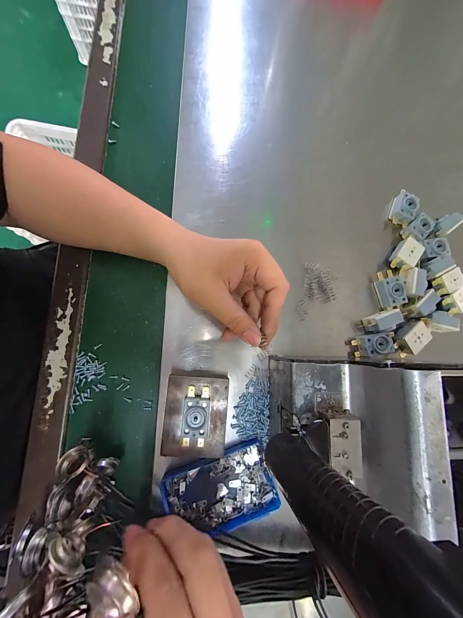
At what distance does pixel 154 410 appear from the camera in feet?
0.944

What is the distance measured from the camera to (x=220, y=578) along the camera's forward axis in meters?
0.141

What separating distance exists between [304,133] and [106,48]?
81.9 centimetres

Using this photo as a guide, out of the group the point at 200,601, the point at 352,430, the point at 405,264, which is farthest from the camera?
the point at 405,264

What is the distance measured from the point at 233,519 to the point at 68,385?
23.6 centimetres

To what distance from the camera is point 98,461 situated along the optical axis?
255 millimetres

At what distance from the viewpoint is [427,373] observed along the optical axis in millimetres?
163

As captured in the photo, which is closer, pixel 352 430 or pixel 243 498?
pixel 352 430

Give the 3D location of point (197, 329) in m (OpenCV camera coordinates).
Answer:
(-0.040, 0.025, 0.290)

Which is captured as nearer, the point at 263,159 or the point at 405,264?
the point at 405,264

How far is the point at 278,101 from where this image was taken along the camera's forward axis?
85.4 cm

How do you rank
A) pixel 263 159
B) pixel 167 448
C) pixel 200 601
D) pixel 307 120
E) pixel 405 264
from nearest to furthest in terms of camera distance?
pixel 200 601 < pixel 167 448 < pixel 405 264 < pixel 307 120 < pixel 263 159

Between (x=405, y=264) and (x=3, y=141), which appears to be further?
(x=405, y=264)

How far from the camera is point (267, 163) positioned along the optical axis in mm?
1149

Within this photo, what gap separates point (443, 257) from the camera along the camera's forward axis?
1.089 feet

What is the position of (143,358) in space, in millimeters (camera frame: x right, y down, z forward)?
(-109, 61, 300)

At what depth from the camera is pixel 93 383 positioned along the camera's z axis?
28.8 cm

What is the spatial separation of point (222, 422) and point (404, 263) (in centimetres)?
30.9

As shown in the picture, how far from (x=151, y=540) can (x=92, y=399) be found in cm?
18.1

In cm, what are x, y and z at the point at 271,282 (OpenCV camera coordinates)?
(3.3, -2.2, 20.2)

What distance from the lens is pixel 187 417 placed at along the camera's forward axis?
0.238m

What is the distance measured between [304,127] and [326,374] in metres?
1.071
